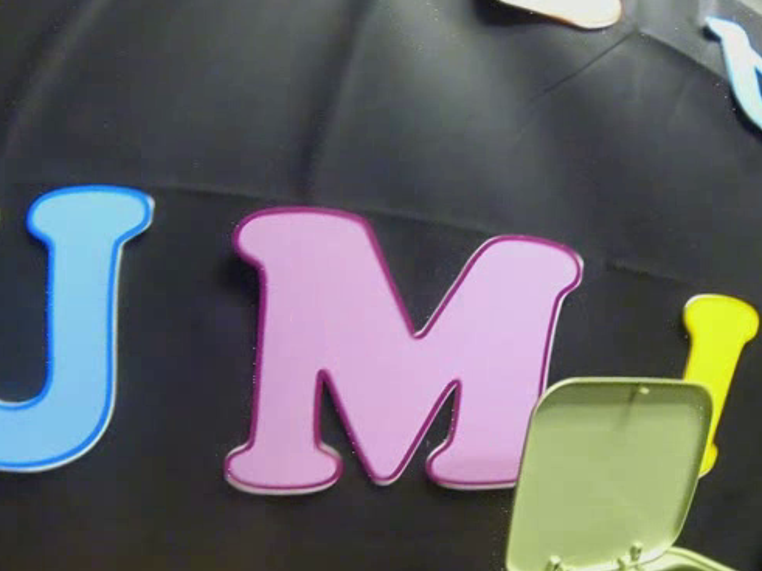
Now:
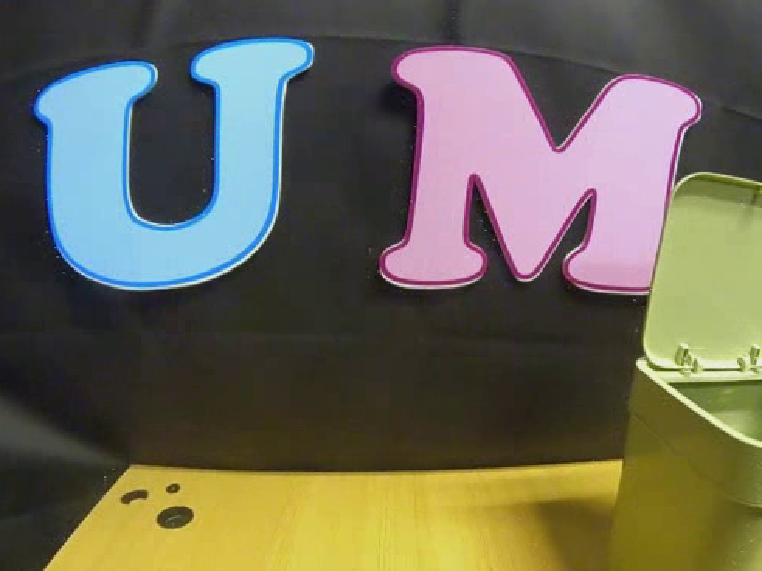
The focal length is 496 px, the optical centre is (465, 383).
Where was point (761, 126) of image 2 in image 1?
[647, 280]
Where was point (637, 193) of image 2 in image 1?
[506, 377]
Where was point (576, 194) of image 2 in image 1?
[438, 387]
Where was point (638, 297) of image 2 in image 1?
[508, 490]
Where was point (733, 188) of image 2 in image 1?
[608, 390]
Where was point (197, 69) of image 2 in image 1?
[34, 219]
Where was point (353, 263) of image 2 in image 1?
[200, 460]
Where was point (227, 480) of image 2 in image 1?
out of view
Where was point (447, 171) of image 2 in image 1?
[294, 365]
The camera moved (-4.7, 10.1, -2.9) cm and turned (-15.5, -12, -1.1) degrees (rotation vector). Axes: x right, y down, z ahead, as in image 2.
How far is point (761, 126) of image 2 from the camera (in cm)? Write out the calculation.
In image 1: (647, 280)
Lens distortion: too large to triangulate
Depth by eye ≈ 46.6 cm
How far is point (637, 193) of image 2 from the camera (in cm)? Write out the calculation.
In image 1: (506, 377)
Lens distortion: too large to triangulate
Depth by eye ≈ 50.0 cm
